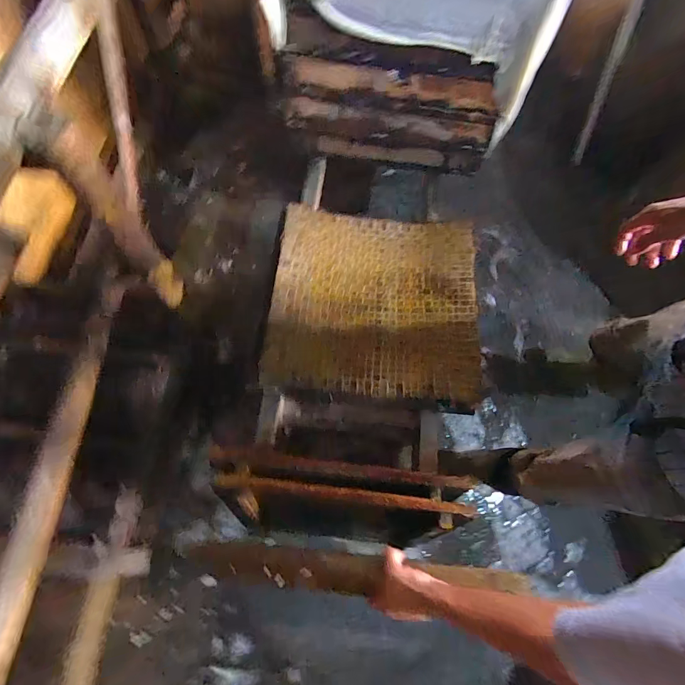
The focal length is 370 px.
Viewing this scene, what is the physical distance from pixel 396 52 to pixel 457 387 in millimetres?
768

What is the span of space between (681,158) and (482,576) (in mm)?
1913

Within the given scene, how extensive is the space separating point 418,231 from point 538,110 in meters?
1.230

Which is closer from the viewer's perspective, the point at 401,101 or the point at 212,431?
the point at 401,101

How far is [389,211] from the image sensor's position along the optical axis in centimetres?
163.3

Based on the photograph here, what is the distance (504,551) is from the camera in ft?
3.563

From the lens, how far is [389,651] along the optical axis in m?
1.011

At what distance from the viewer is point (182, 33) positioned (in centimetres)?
161.6

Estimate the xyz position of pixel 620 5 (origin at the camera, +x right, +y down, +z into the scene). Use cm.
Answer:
(100.6, -121.9, 132.3)

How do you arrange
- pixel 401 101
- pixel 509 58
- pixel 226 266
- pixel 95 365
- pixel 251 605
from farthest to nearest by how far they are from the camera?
pixel 226 266 → pixel 251 605 → pixel 401 101 → pixel 509 58 → pixel 95 365

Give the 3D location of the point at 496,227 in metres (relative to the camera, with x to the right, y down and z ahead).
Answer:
(0.649, -0.485, 1.543)

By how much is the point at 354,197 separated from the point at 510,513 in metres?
1.389

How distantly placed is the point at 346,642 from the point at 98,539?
0.733 metres

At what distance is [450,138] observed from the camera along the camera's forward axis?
3.277 ft

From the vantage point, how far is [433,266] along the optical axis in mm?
930

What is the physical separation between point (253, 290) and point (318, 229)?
315 millimetres

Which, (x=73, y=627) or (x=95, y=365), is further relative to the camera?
(x=73, y=627)

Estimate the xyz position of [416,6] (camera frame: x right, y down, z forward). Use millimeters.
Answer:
(153, -691, 753)

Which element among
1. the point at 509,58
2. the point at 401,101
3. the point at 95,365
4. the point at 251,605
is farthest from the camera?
the point at 251,605

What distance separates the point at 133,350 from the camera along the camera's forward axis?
38.86 inches

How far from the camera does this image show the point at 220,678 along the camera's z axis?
945 millimetres

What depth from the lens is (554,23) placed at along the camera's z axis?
2.465 ft
